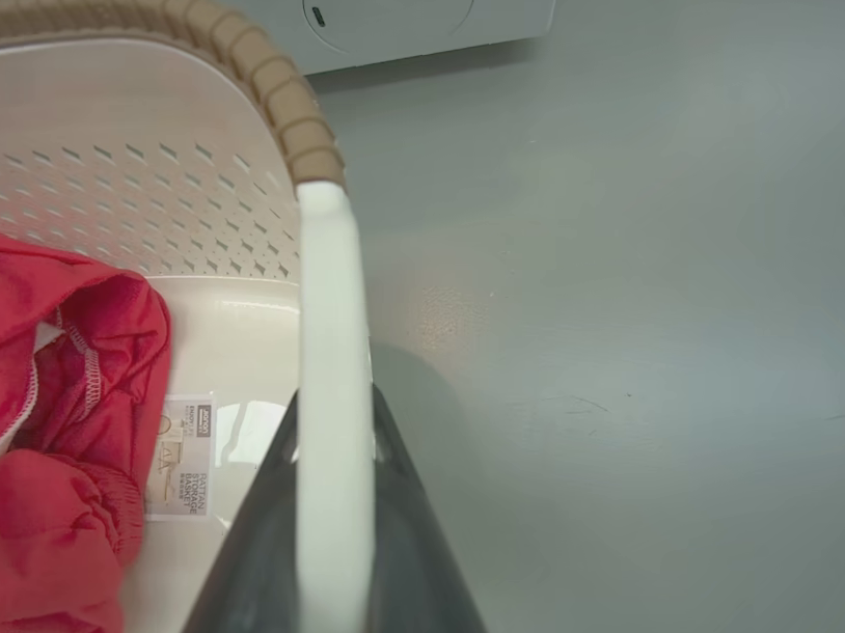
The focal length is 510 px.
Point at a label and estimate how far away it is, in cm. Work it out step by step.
Pixel: (185, 457)
Endpoints: (175, 516), (188, 398)
Span in the image = √((188 - 175)² + (516 - 398)²) = 119 px
True span ≈ 5.1 cm
Distance = focal length × true span / span in the image = 510 × 5.1 / 119 = 21.9 cm
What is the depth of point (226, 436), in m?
0.219
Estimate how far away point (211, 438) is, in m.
0.219
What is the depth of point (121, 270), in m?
0.211
